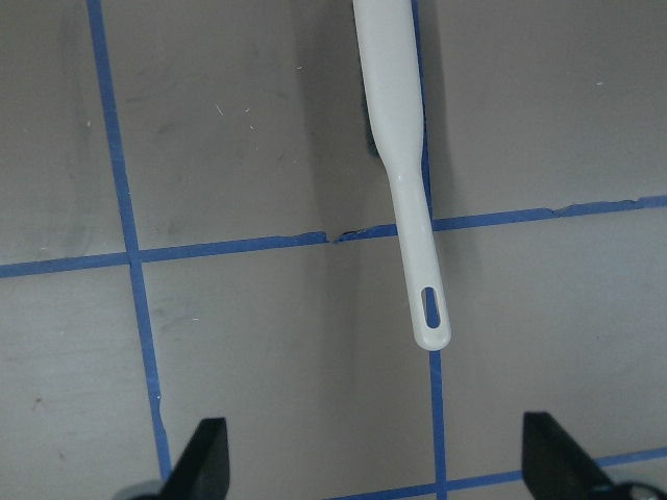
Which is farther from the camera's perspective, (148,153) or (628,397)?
(628,397)

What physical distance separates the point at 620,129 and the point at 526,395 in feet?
0.791

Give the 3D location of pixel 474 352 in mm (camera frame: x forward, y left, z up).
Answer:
(421, -122, -88)

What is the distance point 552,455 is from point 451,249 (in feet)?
0.948

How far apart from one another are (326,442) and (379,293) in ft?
0.460

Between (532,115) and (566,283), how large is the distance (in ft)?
0.482

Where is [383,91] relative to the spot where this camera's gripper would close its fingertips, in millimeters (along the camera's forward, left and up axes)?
(165, -20, 166)

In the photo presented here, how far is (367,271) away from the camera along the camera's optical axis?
40.1 cm

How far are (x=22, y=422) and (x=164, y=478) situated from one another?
4.91 inches

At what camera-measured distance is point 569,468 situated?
0.376ft

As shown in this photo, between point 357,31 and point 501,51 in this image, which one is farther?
point 501,51

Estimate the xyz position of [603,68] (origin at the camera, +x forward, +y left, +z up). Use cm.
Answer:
(39.0, -21.8, 14.9)

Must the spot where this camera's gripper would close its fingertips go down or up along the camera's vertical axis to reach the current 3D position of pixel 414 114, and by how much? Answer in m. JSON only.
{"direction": "up", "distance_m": 0.151}

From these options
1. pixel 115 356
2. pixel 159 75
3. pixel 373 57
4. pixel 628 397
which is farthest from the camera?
pixel 628 397

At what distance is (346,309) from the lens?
1.329 ft

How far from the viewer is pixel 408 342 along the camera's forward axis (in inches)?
16.31

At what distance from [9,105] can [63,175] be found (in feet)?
0.202

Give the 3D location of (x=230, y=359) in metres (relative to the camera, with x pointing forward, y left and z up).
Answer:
(0.403, 0.087, -0.090)

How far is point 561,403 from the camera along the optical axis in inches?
17.19

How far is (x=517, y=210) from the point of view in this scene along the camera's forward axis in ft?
1.325

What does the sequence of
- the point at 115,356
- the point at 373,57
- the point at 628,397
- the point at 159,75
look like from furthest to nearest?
the point at 628,397
the point at 115,356
the point at 159,75
the point at 373,57

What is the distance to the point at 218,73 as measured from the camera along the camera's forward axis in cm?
36.6

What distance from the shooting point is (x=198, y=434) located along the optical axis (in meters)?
0.134

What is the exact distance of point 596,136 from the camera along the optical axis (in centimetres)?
39.9

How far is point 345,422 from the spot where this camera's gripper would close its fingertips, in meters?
0.276

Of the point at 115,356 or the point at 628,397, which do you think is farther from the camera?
the point at 628,397

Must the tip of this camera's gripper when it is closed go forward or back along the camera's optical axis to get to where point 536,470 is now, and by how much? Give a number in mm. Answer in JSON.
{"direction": "back", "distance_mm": 25}
